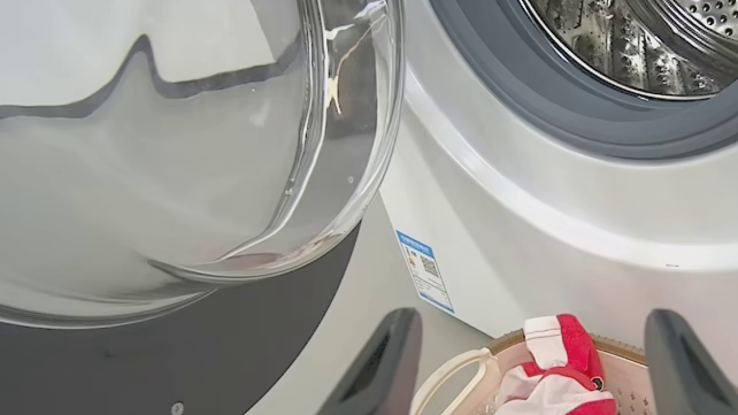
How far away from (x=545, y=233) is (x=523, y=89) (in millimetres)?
121

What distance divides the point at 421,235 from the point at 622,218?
0.28 m

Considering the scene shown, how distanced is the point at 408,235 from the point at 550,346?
0.851ft

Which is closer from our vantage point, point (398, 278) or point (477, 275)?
point (477, 275)

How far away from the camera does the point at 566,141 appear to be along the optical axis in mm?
409

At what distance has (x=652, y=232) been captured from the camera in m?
0.38

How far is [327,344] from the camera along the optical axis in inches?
30.06

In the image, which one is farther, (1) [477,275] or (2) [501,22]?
(1) [477,275]

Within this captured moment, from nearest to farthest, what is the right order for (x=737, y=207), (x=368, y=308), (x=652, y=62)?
(x=737, y=207) → (x=652, y=62) → (x=368, y=308)

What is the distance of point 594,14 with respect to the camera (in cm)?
57.5

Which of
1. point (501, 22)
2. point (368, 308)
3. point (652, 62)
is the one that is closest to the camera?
point (501, 22)

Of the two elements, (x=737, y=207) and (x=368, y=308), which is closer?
(x=737, y=207)

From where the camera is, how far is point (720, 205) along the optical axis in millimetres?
321

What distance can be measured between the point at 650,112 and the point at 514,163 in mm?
136

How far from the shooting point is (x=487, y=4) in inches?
17.60

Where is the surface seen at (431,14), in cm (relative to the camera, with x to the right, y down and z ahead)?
(5.0, -15.5, 46.0)

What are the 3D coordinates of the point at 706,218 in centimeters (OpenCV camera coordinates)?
(22.0, 0.7, 33.3)

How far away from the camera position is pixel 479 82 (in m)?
0.46

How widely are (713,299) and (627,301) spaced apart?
0.08 meters

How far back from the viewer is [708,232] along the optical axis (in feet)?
1.10

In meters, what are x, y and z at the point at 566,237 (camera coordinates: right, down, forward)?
(0.157, 0.024, 0.436)

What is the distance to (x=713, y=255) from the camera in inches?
13.06

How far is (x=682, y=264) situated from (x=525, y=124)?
0.536 feet
